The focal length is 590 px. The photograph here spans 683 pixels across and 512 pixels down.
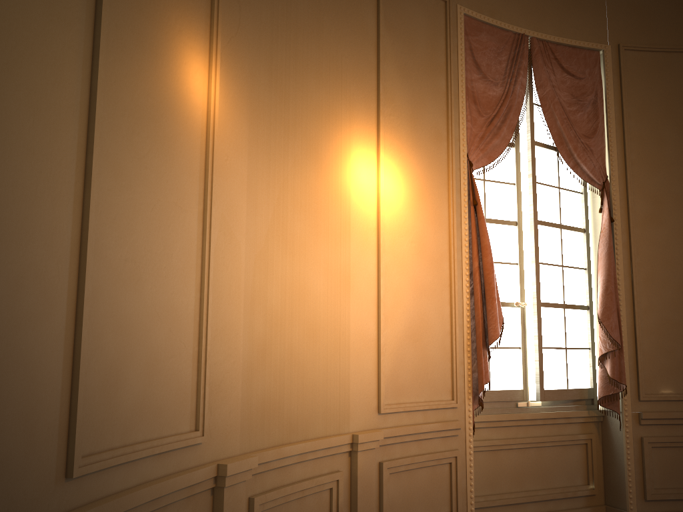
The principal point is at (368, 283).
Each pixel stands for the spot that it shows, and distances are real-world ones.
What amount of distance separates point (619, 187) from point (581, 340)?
4.01 ft

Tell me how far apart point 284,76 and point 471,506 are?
2.80 metres

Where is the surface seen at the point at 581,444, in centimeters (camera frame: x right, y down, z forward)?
(162, 123, 450)

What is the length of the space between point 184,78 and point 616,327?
347 cm

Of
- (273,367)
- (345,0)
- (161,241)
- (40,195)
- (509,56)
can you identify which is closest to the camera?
(40,195)

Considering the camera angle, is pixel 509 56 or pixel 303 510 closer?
pixel 303 510

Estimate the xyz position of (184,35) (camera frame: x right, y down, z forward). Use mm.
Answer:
(-677, -912, 2172)

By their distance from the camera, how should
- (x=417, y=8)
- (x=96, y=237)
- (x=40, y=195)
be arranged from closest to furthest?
(x=40, y=195) → (x=96, y=237) → (x=417, y=8)

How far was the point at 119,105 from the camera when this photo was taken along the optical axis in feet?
5.82

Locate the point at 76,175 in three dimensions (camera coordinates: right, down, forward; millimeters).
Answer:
(-774, -285, 1565)

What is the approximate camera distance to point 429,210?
3.81m

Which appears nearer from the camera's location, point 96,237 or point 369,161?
point 96,237

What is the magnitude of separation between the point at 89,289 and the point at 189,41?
111cm

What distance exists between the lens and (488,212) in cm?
442

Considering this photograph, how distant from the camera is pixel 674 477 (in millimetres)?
4351

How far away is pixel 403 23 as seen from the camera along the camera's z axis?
12.5 feet

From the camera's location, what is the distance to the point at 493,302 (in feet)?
12.7

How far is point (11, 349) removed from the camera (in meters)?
1.31

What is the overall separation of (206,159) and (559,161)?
325cm

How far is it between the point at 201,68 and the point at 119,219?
0.82 metres

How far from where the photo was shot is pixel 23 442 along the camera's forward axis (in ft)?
4.41

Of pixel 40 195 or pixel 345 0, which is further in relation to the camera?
pixel 345 0

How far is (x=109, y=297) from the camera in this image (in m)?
1.71
